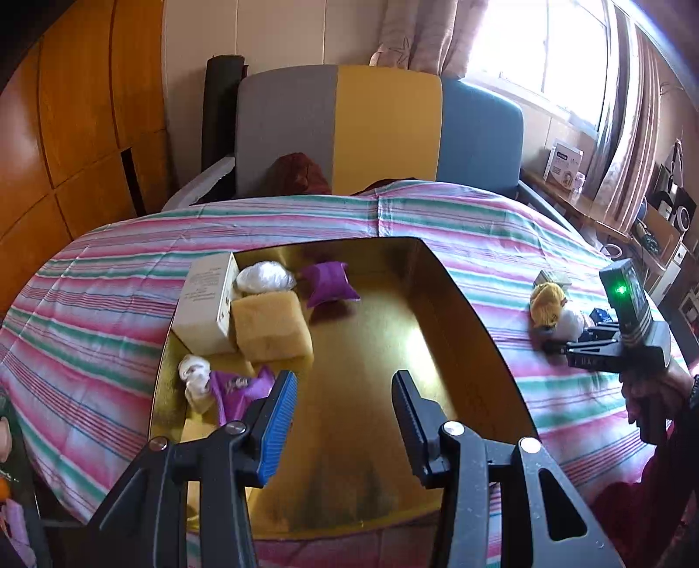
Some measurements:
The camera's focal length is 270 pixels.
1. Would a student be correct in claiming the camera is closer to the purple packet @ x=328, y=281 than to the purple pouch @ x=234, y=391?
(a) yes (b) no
(b) no
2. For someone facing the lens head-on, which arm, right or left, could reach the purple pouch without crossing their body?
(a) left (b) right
(b) right
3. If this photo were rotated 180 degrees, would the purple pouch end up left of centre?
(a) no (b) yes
(a) no
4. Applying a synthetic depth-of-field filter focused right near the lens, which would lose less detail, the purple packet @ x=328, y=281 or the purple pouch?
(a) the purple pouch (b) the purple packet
(a) the purple pouch
